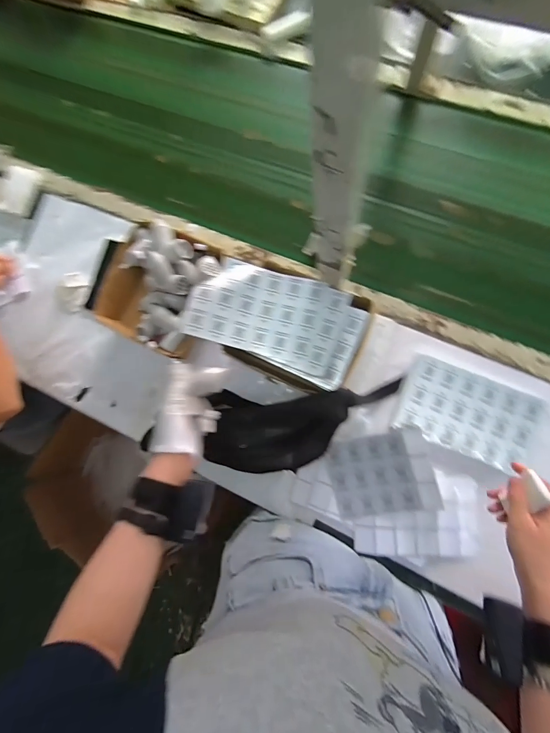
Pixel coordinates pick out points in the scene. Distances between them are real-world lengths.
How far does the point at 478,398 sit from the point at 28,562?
214.5 cm

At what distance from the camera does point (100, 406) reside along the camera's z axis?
2.210 ft

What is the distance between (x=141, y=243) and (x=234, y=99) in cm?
44.5

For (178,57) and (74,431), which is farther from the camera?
(74,431)

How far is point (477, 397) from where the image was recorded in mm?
553

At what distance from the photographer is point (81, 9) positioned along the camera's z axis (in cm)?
80.5

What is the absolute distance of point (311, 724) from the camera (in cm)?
18.0

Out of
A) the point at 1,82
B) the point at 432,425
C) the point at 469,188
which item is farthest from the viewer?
the point at 1,82

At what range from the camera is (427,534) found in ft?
1.833

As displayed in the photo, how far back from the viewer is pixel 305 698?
0.189 metres

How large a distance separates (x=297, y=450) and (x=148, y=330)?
1.131ft

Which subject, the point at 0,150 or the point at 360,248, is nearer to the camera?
the point at 360,248

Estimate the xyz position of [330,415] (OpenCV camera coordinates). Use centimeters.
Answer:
(9.0, 7.9, 53.5)

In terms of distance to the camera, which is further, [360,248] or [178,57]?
[178,57]

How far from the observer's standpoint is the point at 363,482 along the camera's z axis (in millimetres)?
565

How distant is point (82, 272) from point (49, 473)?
617 mm

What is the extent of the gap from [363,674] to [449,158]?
2.542ft

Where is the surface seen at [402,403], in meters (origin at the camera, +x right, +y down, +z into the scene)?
(0.221, 0.064, 0.572)

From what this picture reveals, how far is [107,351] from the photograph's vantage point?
676 mm

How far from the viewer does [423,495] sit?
0.532 m

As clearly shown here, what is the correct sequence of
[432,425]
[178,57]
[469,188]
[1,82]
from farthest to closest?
[1,82] → [178,57] → [469,188] → [432,425]

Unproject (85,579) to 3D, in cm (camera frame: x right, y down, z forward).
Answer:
(-20.0, 22.6, 35.0)

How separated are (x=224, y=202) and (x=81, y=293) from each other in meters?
0.408
